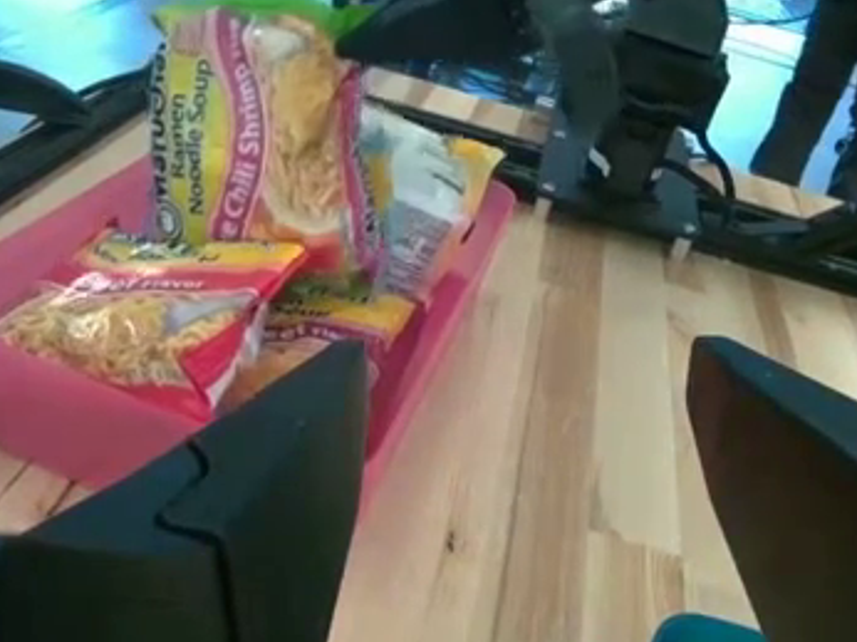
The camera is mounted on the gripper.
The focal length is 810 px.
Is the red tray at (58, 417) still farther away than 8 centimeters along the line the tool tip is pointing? Yes.
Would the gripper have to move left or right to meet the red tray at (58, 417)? Left.
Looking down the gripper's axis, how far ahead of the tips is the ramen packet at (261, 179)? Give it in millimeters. About 248 millimeters.
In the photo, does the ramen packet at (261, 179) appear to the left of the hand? Yes.
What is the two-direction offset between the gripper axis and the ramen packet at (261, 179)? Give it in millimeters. Left: 103 millimeters, down: 43 millimeters.
